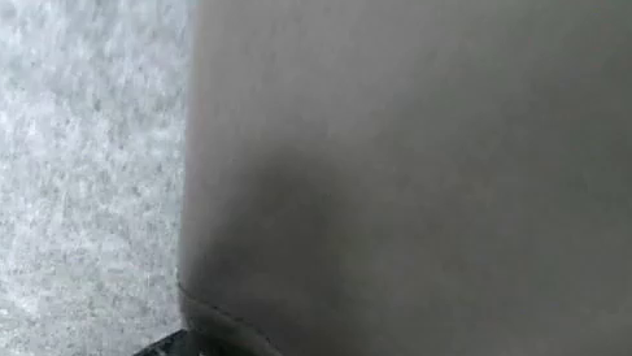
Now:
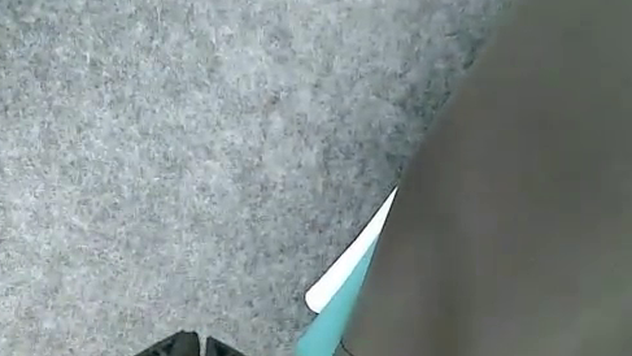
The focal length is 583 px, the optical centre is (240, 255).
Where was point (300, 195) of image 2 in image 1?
[165, 5]
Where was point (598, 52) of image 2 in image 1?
out of view
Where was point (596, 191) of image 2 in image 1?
out of view
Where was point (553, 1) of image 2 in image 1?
out of view
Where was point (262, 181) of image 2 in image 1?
out of view
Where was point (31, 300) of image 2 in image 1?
out of view
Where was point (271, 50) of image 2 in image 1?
out of view
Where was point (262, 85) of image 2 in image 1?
out of view
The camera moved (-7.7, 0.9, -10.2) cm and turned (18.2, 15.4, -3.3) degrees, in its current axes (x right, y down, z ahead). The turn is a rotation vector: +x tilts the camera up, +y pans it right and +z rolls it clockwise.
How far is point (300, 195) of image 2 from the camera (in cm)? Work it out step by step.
Match in image 1: (165, 5)
Lens distortion: small
Without the rotation = (165, 5) rotated by (-18.2, -15.4, 3.3) degrees = (18, 187)
Disparity in x = 18 - 300 = -282 px
Pixels from centre = 18 - 240 = -222 px
Depth = (focal length × move right - pixels from centre × move ahead) / disparity = (583 × (-7.7) - (-222) × (-10.2)) / (-282) = (-4489.1 - 2264.4) / (-282) = -6753.5 / (-282) = 23.9 cm
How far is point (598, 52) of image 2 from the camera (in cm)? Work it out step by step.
Match in image 1: out of view, so can't triangulate
Depth by eye ≈ 16.7 cm
